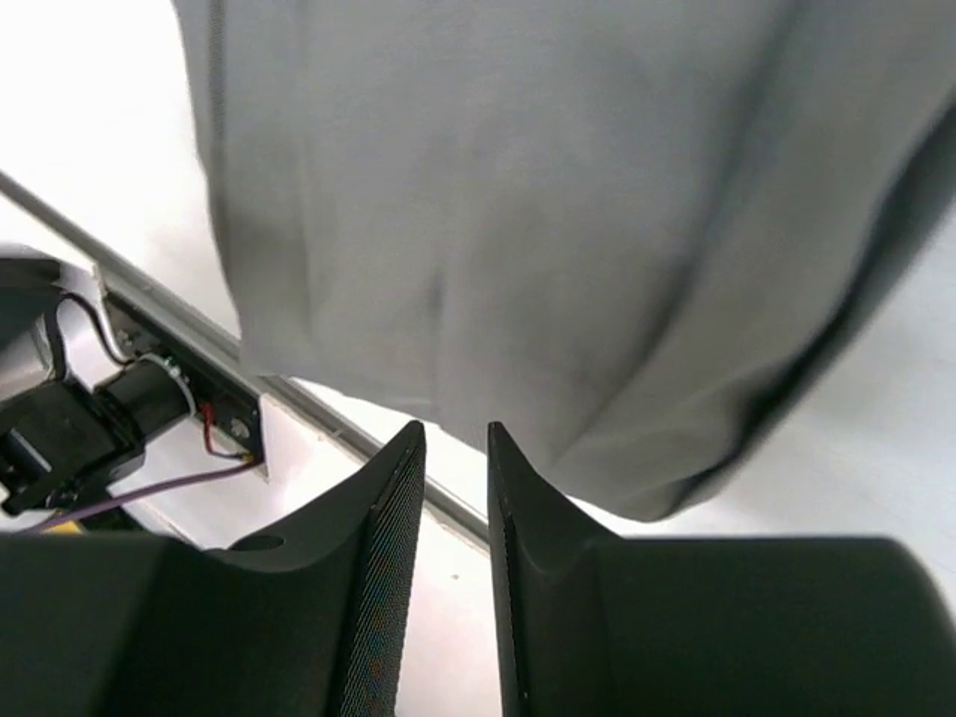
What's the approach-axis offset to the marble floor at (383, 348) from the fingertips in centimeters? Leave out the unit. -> marble floor not found
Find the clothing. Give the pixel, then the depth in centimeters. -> (508, 209), 21.6 centimetres
